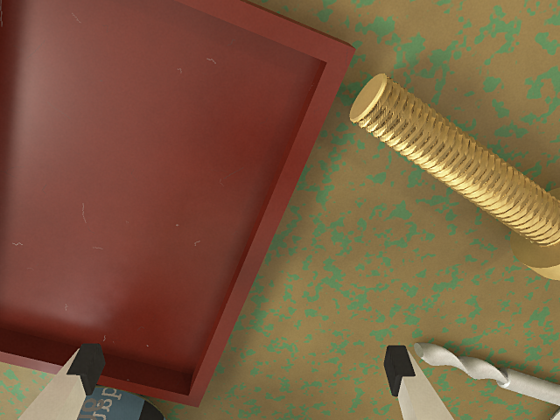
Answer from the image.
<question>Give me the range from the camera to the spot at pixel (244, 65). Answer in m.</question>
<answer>0.158 m.</answer>
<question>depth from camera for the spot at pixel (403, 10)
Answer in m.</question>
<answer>0.153 m.</answer>
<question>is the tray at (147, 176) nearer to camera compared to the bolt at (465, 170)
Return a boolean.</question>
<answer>False</answer>
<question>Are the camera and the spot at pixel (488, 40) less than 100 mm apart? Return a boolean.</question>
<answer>False</answer>
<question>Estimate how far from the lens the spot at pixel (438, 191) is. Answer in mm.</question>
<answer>188 mm.</answer>
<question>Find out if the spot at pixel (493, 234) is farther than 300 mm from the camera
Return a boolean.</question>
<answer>False</answer>
